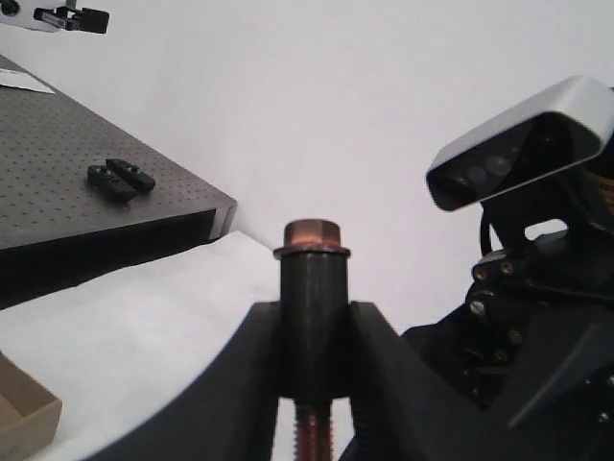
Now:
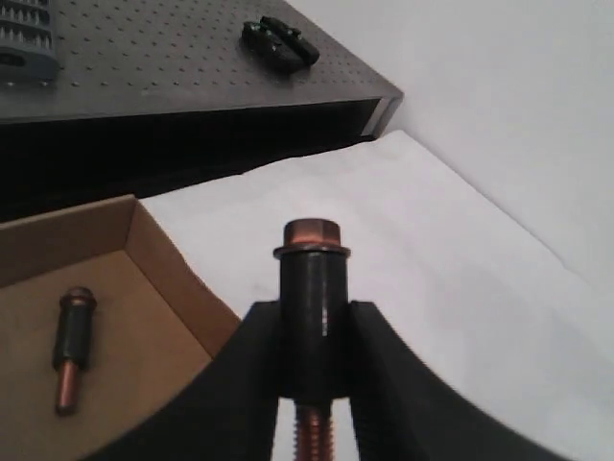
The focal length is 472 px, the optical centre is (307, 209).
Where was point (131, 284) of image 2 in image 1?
out of view
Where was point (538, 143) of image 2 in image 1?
hidden
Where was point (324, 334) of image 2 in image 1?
moved
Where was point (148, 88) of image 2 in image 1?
out of view
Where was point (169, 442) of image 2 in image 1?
on the gripper
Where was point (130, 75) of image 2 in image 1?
out of view
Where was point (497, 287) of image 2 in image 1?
hidden
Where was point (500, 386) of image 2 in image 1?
hidden
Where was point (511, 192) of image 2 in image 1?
hidden
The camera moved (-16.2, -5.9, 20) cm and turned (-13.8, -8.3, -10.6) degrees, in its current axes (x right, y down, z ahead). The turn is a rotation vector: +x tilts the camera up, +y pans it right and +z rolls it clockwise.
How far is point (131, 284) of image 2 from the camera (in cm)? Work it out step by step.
Match in image 1: out of view, so can't triangulate
Depth by eye ≈ 29.8 cm
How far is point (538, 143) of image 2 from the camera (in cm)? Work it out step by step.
Match in image 1: hidden, so can't triangulate
Depth by eye ≈ 64.1 cm
